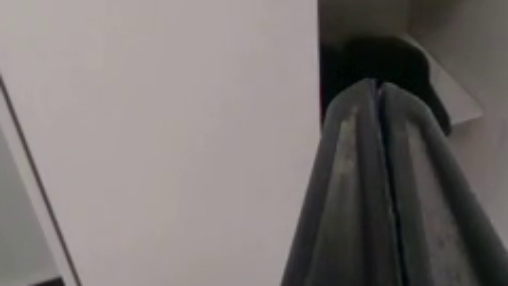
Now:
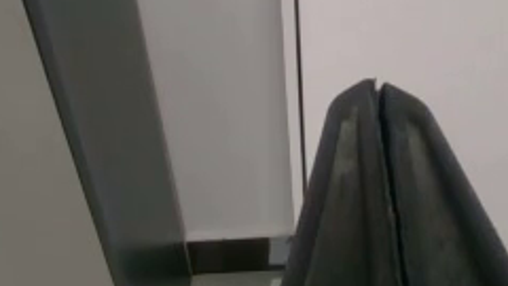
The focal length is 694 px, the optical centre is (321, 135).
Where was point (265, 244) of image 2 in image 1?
[61, 284]
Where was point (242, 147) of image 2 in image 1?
[9, 190]
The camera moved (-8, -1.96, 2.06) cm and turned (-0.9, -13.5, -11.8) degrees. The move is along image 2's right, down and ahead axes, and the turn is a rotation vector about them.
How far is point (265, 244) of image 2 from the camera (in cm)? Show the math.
Same point in image 1: (61, 284)
Lens distortion: small
Without the rotation = (61, 284) rotated by (0.9, 13.5, 11.8) degrees = (213, 227)
Parallax in x = 213 - 265 = -52 px
Pixels from centre = 213 - 321 = -108 px
Depth = (focal length × move right - pixels from centre × move ahead) / parallax = (694 × (-8) - (-108) × 2.06) / (-52) = (-5552 - (-222.48)) / (-52) = -5329.52 / (-52) = 102.5 cm
